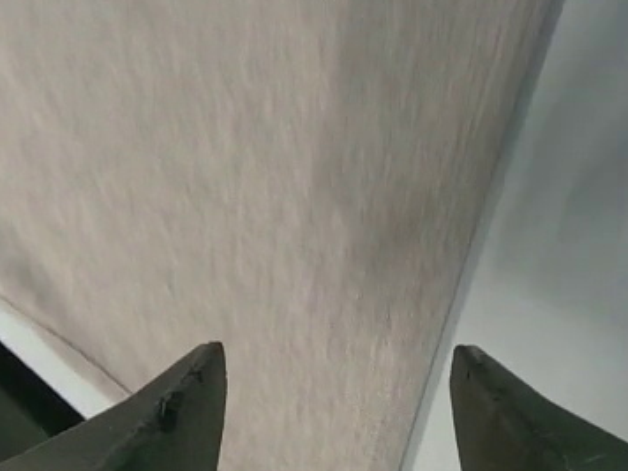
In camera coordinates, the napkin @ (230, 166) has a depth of 0.22 meters.
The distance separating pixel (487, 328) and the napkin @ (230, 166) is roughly 0.09 meters.
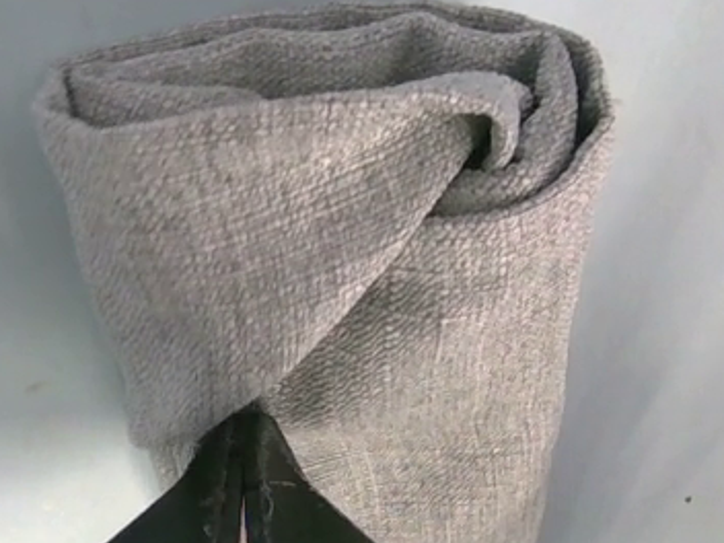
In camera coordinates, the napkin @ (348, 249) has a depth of 0.10 meters.
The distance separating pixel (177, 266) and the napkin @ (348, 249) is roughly 0.02 meters.
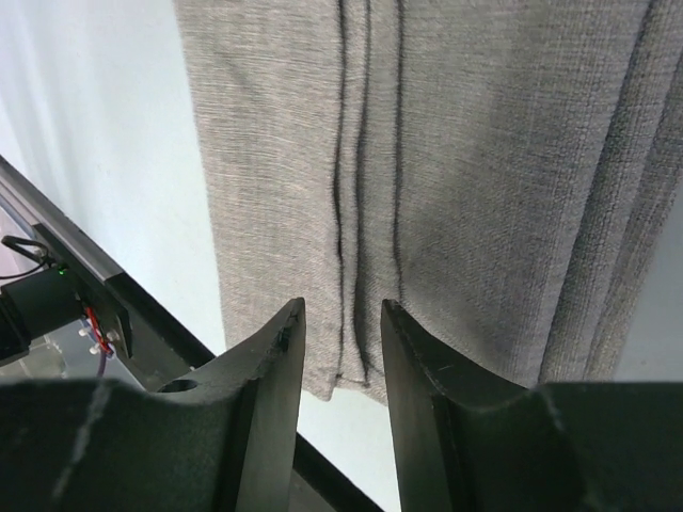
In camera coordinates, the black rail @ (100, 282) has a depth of 0.40 meters.
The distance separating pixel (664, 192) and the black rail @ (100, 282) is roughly 0.43 meters.
